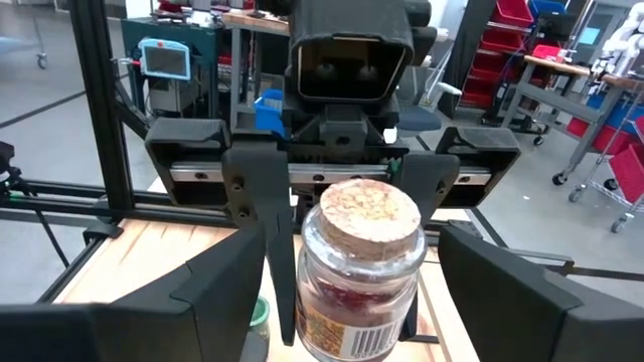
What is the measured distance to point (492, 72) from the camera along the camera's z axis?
4175 mm

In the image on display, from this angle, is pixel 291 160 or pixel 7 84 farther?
pixel 7 84

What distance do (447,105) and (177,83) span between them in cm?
337.8

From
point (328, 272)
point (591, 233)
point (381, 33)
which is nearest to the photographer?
point (328, 272)

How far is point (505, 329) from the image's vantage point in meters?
0.074

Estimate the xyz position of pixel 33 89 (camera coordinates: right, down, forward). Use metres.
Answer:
(-2.892, -0.936, 3.222)

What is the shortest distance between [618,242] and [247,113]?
3011 mm

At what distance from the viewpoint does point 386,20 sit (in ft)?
0.433

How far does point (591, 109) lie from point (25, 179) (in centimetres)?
383.8

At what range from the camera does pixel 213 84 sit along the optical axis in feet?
8.306

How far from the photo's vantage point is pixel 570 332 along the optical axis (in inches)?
2.25

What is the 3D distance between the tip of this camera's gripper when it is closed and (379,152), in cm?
7.4

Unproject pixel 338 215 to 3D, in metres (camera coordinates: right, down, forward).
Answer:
(0.005, 0.010, 0.098)

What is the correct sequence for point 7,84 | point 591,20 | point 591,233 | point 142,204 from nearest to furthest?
point 142,204 → point 591,233 → point 7,84 → point 591,20

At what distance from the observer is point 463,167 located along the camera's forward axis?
6.88 inches

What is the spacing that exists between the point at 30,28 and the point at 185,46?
3403mm

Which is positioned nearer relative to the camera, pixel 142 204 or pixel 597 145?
pixel 142 204

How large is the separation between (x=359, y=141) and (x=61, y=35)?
21.247ft

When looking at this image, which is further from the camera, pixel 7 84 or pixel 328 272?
pixel 7 84

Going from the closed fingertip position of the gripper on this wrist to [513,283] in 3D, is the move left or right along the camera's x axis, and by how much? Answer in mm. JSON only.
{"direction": "right", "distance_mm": 31}

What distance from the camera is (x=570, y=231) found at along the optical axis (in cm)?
235.3

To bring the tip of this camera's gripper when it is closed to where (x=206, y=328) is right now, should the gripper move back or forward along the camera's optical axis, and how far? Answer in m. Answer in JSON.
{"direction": "back", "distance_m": 0.045}

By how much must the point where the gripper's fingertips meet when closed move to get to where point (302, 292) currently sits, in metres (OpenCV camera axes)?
(-0.018, 0.019, 0.002)

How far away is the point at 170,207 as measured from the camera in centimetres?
66.1

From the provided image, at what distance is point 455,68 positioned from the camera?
4109mm

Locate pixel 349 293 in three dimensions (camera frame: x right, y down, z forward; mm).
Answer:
(8, 33, 98)

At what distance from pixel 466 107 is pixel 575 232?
256.4 centimetres
